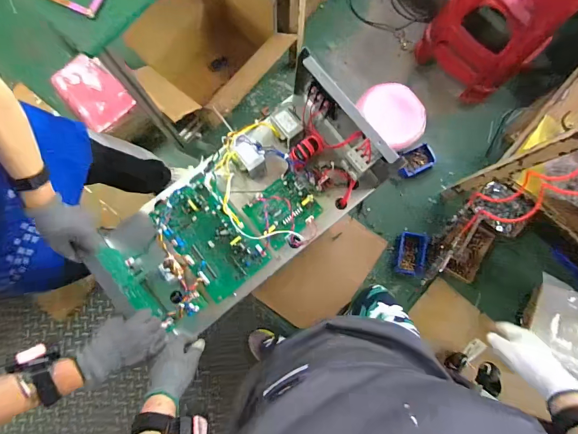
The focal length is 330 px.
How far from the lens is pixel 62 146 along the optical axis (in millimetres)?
804

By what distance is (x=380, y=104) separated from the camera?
4.181 feet

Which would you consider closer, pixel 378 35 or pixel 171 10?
pixel 171 10

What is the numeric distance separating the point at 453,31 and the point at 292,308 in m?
1.260

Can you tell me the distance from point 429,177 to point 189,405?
1240 mm

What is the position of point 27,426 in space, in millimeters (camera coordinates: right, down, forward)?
(-983, 788, 1249)

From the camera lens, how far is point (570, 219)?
40.53 inches

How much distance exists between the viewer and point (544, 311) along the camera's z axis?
4.136ft

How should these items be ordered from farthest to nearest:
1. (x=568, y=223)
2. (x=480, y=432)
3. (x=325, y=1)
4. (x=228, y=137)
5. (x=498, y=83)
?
1. (x=325, y=1)
2. (x=498, y=83)
3. (x=568, y=223)
4. (x=228, y=137)
5. (x=480, y=432)

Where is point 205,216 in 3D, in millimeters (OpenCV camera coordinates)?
(-202, -2, 801)

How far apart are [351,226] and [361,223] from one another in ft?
0.147

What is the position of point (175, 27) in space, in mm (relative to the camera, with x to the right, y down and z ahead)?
(-430, -718, 1257)

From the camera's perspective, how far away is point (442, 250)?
1.290 metres

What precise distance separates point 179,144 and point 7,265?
31.62 inches

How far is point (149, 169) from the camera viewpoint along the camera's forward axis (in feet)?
4.152

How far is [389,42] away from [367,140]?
1.067 meters

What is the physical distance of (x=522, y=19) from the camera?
109.2 centimetres

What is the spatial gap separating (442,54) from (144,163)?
1.287m

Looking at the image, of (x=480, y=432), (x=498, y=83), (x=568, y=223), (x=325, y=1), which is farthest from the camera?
(x=325, y=1)

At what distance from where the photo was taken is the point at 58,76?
121.3cm

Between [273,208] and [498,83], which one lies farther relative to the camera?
[498,83]

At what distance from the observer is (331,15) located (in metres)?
1.552

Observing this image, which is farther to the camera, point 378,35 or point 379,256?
point 378,35
